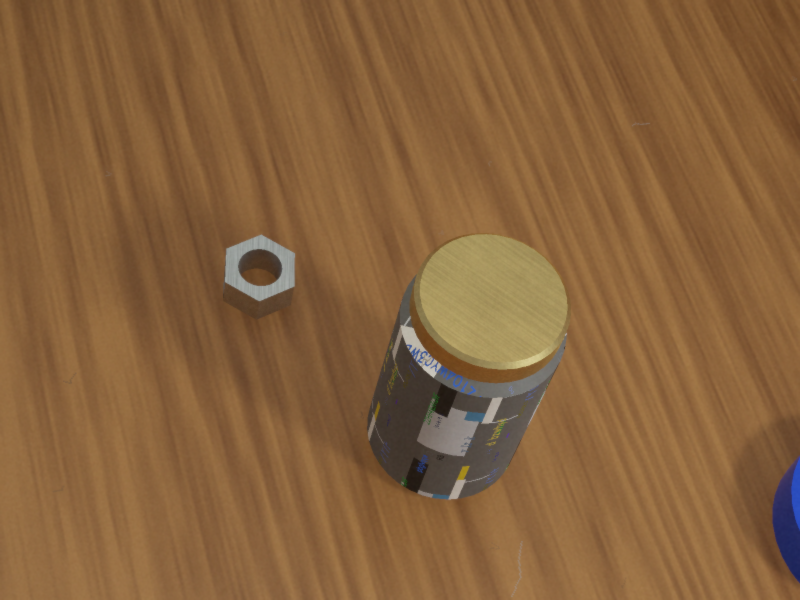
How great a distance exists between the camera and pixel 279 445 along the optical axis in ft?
2.26

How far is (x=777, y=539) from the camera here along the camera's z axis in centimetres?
70.1

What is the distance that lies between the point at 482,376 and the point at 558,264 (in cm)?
18.5

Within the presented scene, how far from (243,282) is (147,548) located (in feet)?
0.43

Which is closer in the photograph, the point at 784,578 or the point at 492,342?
the point at 492,342

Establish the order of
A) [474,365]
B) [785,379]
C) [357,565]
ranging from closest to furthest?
[474,365] < [357,565] < [785,379]

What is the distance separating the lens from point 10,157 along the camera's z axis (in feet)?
2.45

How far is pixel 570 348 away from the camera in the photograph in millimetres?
740

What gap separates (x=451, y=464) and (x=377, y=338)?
97mm

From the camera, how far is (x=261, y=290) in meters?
0.71

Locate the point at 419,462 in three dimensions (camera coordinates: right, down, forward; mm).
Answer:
(8, 69, 657)

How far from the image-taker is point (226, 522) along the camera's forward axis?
0.67 meters

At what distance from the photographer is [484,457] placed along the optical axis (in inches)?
25.55

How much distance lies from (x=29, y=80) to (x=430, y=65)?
0.685ft

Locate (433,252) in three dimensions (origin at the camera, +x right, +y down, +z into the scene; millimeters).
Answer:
(13, -19, 609)

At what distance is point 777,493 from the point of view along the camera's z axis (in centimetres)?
71.1

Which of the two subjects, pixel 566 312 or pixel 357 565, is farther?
pixel 357 565
